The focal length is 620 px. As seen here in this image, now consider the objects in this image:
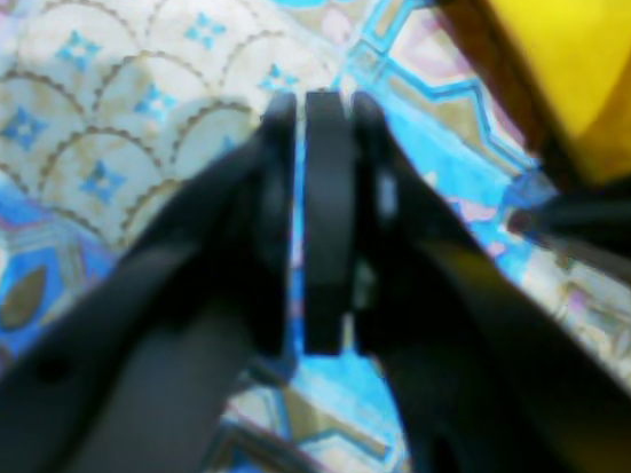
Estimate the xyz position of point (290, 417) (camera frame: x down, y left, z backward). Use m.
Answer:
(0.053, 0.007, -0.191)

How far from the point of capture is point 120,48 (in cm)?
18.5

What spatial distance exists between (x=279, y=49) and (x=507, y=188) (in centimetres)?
8.9

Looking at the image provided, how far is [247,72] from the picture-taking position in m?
0.19

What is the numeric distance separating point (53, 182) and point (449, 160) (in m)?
0.12

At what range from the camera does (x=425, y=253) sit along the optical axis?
0.263 feet

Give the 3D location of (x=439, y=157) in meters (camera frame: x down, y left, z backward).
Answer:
(-0.026, -0.041, -0.204)

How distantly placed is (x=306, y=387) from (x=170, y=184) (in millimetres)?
73

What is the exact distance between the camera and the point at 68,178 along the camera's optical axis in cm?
18.1

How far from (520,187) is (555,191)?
0.01 meters

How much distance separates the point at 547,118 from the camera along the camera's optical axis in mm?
211

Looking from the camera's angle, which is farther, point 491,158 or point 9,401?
point 491,158

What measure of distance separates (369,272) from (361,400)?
4.20 inches

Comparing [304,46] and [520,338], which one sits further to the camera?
[304,46]

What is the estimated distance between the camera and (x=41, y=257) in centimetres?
17.9

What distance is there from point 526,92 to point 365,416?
4.75 inches

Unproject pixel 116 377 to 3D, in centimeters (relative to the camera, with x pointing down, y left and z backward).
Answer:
(1.4, 2.0, -6.3)

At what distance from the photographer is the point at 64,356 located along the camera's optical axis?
0.214 ft

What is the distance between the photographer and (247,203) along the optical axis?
0.302 feet

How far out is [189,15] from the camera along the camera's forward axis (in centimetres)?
18.9

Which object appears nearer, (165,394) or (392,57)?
(165,394)
